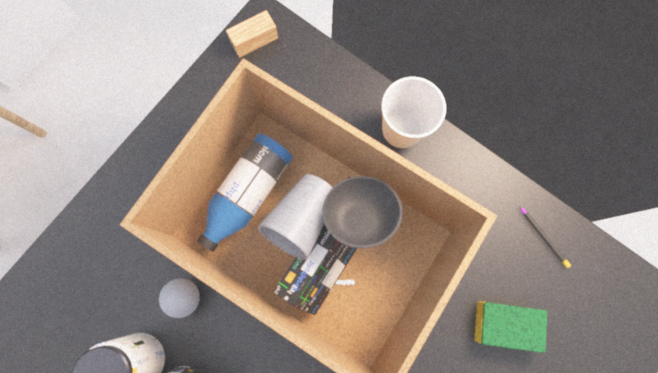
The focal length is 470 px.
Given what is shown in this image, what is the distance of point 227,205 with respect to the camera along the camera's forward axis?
672 mm

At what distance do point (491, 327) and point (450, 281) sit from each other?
17.5 centimetres

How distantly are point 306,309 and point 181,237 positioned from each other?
0.758ft

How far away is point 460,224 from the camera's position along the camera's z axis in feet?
2.19

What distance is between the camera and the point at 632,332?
0.71 meters

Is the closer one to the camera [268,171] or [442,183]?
[442,183]

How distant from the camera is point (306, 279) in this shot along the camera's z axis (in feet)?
2.03

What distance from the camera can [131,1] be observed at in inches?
62.82

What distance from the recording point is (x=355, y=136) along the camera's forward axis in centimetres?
59.5

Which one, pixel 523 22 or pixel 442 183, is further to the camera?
pixel 523 22

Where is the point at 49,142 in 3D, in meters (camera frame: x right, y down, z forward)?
(-0.897, -0.140, 1.491)

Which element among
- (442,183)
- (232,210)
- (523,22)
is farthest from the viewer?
(523,22)

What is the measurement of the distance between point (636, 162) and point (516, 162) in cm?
34.8

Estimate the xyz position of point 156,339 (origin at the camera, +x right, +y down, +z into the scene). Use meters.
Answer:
(-0.256, 0.227, 0.689)

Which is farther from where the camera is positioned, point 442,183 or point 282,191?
point 282,191

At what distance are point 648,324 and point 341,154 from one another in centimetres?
53.9

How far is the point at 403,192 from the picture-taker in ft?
2.27

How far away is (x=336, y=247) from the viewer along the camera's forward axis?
0.64 meters

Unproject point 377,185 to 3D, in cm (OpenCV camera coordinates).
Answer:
(6.5, -0.1, 62.3)

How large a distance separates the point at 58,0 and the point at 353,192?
4.376ft

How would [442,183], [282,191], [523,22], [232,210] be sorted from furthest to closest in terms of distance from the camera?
[523,22] > [282,191] > [232,210] > [442,183]

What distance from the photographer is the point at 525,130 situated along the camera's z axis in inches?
43.96

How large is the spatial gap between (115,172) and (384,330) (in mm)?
492
